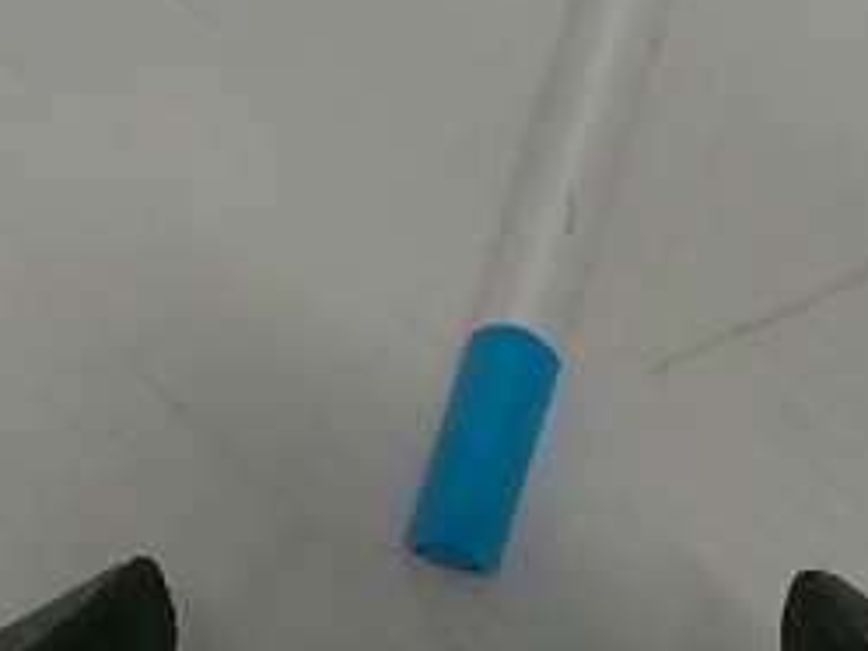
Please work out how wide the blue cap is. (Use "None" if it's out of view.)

0.013 m.

